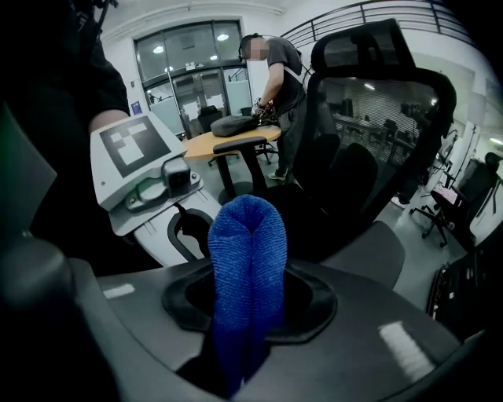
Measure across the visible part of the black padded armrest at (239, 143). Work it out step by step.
Physical size ≈ 23.1 cm
Edges: (213, 149), (266, 138)
Size in pixels = √((266 - 213)² + (149 - 138)²) = 54 px
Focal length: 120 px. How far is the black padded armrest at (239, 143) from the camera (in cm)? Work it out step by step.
Depth = focal length · physical size / size in pixels = 120 · 23.1 / 54 = 51.3 cm
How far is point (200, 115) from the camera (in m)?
2.10
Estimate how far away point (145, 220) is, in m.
0.08
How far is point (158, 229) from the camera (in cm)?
8.7
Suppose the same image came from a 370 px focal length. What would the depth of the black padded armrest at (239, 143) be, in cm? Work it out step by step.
Depth = focal length · physical size / size in pixels = 370 · 23.1 / 54 = 158.3 cm
